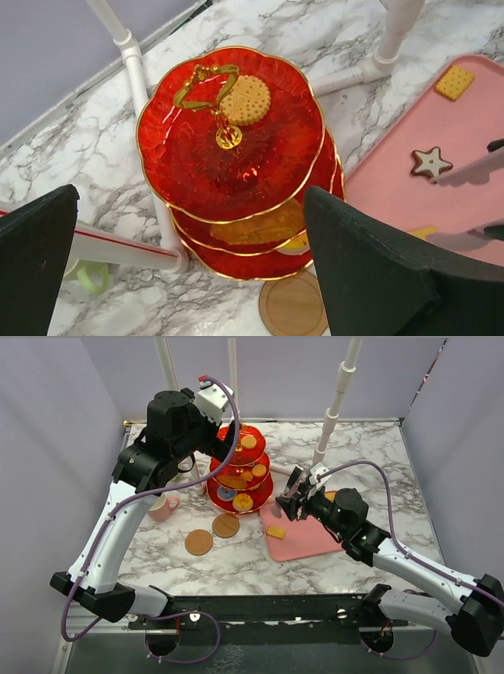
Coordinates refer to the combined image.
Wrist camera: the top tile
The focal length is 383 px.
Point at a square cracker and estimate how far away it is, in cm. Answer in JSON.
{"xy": [454, 84], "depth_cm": 52.3}
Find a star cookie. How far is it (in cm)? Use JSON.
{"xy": [430, 164], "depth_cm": 49.6}
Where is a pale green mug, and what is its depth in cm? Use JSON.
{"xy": [92, 276], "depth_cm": 48.7}
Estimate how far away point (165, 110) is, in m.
0.35
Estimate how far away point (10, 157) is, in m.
0.68
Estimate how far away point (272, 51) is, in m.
0.62
